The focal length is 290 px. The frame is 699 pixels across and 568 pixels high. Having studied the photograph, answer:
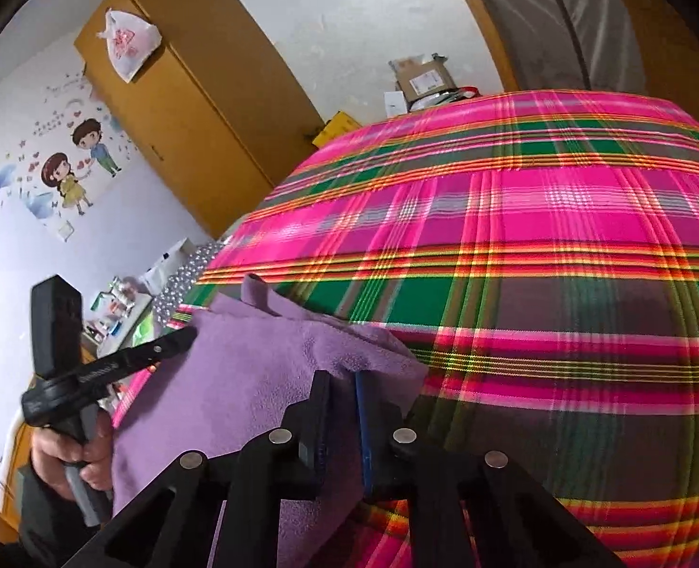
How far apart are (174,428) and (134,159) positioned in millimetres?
1898

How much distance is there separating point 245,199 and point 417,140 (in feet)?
3.60

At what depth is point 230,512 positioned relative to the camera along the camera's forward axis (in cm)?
4.4

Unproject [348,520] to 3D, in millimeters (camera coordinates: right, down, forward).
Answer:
(0, 107, 101)

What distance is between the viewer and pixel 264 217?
43.7 centimetres

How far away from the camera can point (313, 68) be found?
120.3 cm

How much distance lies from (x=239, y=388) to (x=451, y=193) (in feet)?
0.73

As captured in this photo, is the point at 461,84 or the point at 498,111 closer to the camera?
the point at 498,111

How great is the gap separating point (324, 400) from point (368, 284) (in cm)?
12.4

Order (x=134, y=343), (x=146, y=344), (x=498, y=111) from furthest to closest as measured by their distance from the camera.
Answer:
(x=134, y=343) > (x=498, y=111) > (x=146, y=344)

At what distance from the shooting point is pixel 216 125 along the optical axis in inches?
39.35

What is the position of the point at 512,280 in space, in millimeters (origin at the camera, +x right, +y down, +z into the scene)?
(94, -3, 150)

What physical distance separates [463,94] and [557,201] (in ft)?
3.56

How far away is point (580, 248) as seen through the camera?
0.448ft

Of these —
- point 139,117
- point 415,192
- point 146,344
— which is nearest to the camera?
point 146,344

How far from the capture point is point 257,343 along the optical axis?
0.571 feet

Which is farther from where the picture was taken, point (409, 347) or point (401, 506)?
point (409, 347)

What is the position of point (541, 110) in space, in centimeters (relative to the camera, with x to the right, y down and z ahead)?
(26.6, -24.6, 28.8)

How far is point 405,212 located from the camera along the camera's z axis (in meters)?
0.25

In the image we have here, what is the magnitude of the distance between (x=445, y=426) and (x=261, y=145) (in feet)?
4.28

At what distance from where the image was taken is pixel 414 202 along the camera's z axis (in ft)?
0.84

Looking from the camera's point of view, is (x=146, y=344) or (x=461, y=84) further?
(x=461, y=84)

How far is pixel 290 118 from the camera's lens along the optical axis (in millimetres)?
1269
